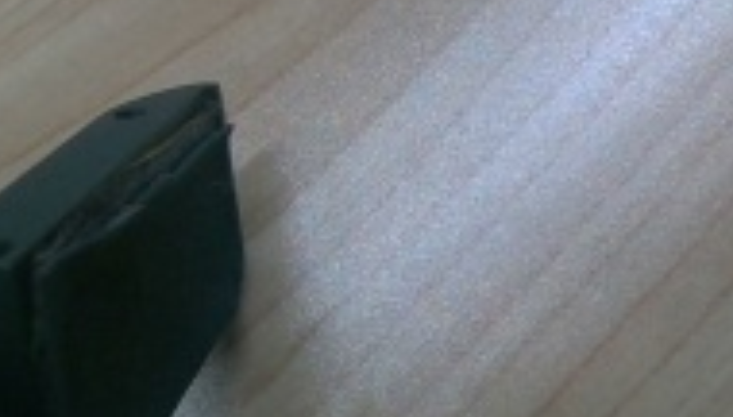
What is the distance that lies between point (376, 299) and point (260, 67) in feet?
0.112

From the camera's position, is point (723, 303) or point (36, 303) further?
point (723, 303)

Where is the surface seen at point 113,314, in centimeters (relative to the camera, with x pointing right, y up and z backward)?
(-2.0, -0.9, -7.5)

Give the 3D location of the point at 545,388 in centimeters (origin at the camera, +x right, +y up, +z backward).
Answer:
(2.1, -2.1, -9.7)

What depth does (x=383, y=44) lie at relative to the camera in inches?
4.36

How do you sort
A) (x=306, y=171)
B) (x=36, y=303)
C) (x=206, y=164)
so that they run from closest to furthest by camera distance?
(x=36, y=303), (x=206, y=164), (x=306, y=171)

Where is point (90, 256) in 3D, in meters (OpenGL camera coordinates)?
(-0.021, -0.004, -0.071)

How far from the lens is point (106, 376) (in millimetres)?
74

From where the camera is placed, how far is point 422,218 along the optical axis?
105 millimetres

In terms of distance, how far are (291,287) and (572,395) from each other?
0.036 meters

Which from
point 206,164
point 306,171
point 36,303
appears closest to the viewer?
point 36,303

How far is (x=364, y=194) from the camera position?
10.6cm

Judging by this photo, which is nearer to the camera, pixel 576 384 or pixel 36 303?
pixel 36 303

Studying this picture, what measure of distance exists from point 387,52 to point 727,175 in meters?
0.047

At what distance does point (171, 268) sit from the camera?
0.272 ft

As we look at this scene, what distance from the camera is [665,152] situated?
3.99 inches

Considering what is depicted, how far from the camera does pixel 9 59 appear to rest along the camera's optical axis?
0.118 meters

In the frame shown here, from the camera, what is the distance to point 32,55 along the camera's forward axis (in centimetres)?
11.8

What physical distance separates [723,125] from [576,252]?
0.025 metres

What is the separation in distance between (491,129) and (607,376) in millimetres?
34

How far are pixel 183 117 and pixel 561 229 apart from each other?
0.045 meters

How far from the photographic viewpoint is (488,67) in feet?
0.353
